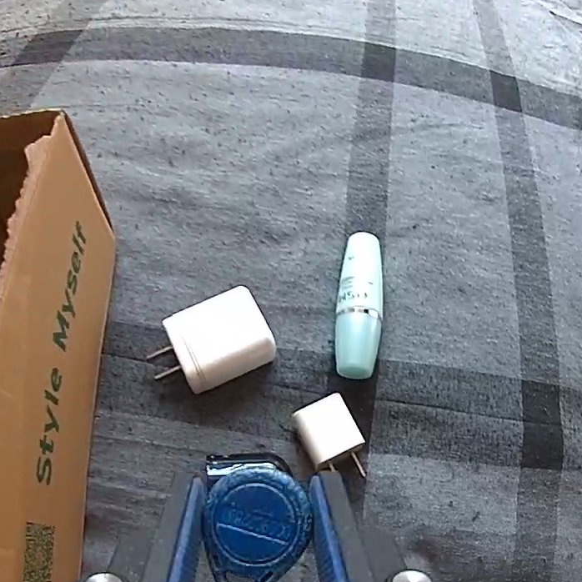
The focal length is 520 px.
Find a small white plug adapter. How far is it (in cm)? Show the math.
Pixel: (331, 433)
Endpoints: (306, 455), (359, 428)
Apparent span = sqrt((359 - 306)**2 + (455 - 428)**2) = 59 px
Real span ~ 3.0 cm
Distance = focal length * real span / apparent span = 520 * 3.0 / 59 = 26.4 cm
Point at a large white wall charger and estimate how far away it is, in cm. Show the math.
Pixel: (218, 339)
Endpoints: (176, 359), (264, 318)
Apparent span = sqrt((264 - 176)**2 + (359 - 318)**2) = 97 px
Real span ~ 5.2 cm
Distance = focal length * real span / apparent span = 520 * 5.2 / 97 = 27.9 cm
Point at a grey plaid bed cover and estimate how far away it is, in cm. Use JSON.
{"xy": [475, 153], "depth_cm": 34.3}
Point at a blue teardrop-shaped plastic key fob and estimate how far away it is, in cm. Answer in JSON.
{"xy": [257, 526], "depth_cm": 11.7}
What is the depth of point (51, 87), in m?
0.377
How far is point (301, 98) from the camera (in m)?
0.364
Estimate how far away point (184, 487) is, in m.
0.115
